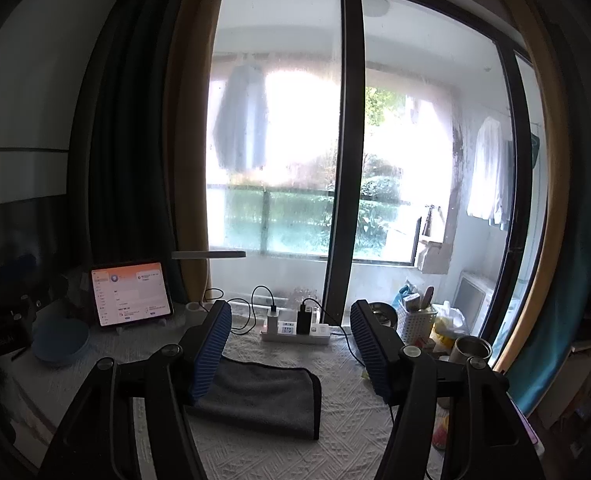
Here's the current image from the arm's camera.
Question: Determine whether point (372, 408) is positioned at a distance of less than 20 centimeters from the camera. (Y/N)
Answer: N

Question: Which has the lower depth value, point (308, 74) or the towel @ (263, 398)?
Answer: The towel @ (263, 398) is in front.

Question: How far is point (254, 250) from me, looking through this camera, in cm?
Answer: Around 77.8 centimeters.

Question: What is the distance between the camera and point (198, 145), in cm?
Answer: Close to 55.3 centimeters.

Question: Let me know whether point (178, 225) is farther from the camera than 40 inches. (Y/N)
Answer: N

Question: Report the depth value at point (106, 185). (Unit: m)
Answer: Maybe 0.572 meters.

